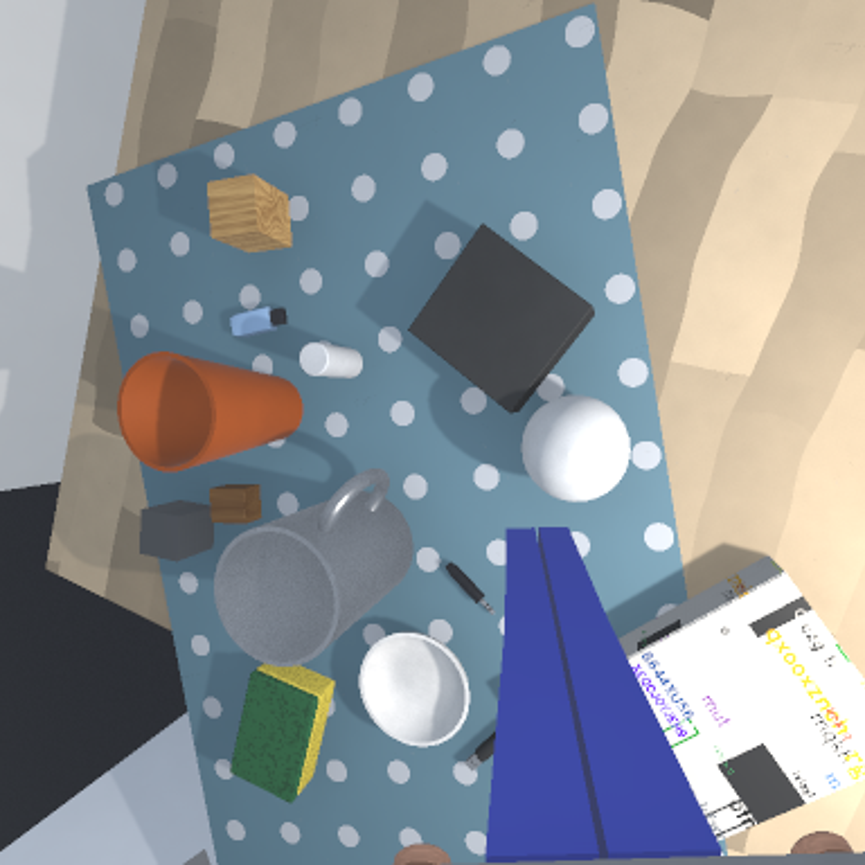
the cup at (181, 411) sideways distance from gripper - 224 millimeters to the left
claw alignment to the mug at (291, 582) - 152 millimeters to the left, 157 millimeters down
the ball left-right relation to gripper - right
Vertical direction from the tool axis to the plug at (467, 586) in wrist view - down
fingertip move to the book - 152 millimeters to the right, 186 millimeters down, 119 millimeters forward
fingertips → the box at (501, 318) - 220 millimeters
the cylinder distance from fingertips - 255 millimeters
